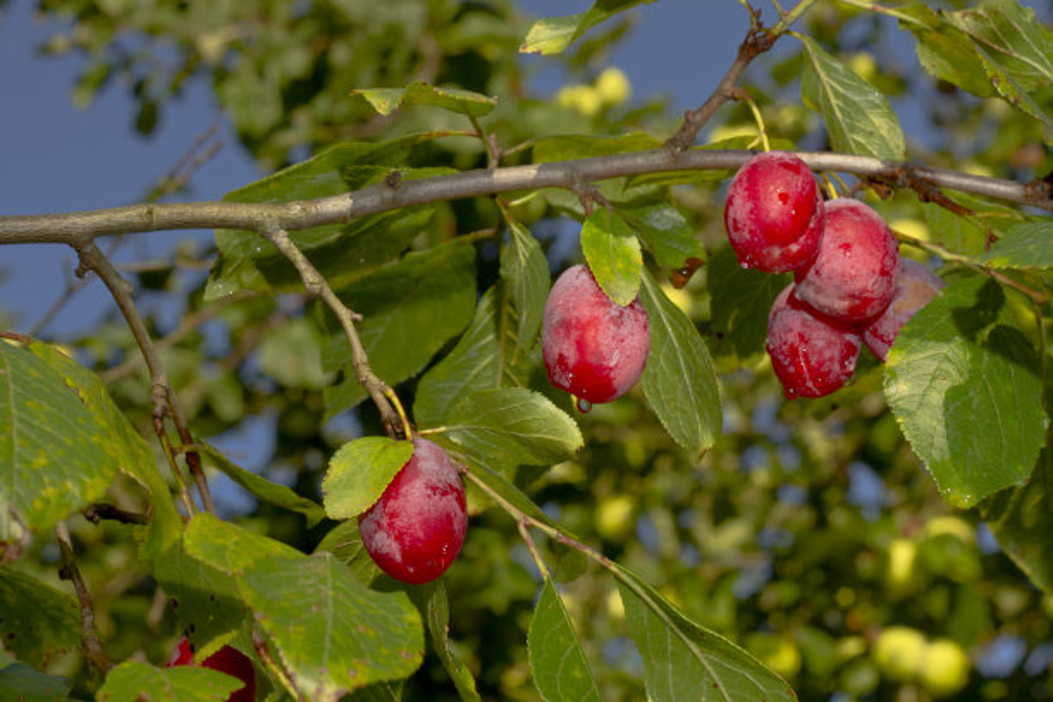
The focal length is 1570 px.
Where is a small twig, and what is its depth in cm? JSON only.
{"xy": [153, 365], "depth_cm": 44.4}
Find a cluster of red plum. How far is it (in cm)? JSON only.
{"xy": [823, 272], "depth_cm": 46.6}
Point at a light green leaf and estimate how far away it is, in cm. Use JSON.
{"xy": [967, 391], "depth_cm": 45.6}
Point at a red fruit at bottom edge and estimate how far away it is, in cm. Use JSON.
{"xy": [418, 518], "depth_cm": 41.2}
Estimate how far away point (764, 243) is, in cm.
45.3
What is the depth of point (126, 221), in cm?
44.3
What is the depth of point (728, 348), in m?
0.585
